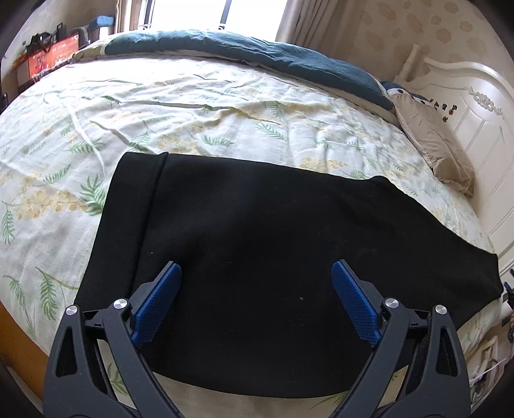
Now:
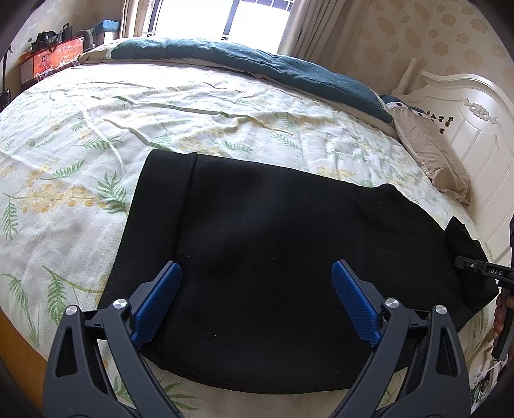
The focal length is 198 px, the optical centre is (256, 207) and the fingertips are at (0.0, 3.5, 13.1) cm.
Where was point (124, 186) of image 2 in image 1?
[103, 189]
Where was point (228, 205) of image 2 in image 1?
[196, 205]
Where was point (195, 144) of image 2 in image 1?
[173, 141]
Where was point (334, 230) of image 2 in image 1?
[312, 229]
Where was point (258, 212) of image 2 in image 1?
[226, 212]
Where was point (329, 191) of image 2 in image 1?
[310, 186]
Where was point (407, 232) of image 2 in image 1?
[400, 229]
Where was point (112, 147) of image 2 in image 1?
[95, 150]
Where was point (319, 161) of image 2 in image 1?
[305, 151]
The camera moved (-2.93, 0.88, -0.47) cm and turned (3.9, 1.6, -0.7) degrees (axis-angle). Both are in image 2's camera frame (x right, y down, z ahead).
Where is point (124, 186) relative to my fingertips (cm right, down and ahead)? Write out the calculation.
In image 1: (103, 189)
Lens distortion: too large to triangulate
Estimated depth ≈ 14.1 cm
Right of the camera ≈ -11.4 cm
Down from the camera ≈ -1.8 cm
From the fingertips = (right, down, depth) − fingertips = (-11.4, -1.8, 14.1) − (0.0, 3.5, 13.1) = (-11.4, -5.3, 1.0) cm
Would the fingertips close on that exact spot? no
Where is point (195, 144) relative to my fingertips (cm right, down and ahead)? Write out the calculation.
In image 1: (173, 141)
Lens distortion: too large to triangulate
Estimated depth ≈ 20.4 cm
Right of the camera ≈ -6.8 cm
Down from the camera ≈ -7.1 cm
From the fingertips = (right, down, depth) − fingertips = (-6.8, -7.1, 20.4) − (0.0, 3.5, 13.1) = (-6.8, -10.6, 7.3) cm
Would the fingertips close on that exact spot? no
